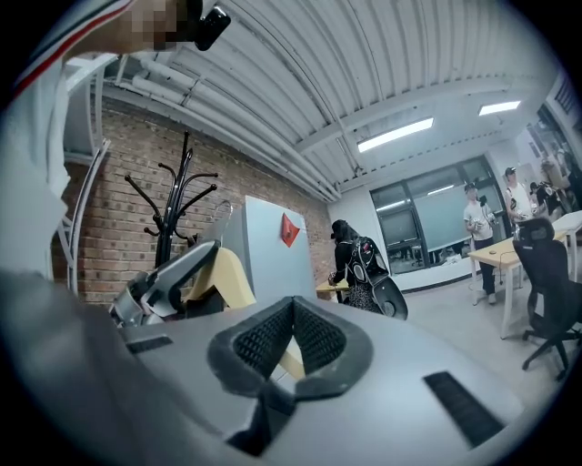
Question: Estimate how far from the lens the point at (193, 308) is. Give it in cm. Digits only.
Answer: 15.0

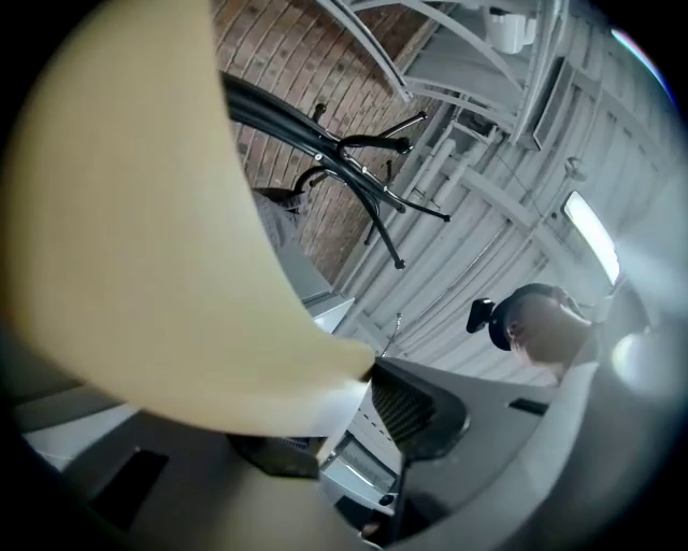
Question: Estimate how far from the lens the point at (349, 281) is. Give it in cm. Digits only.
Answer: 173.7

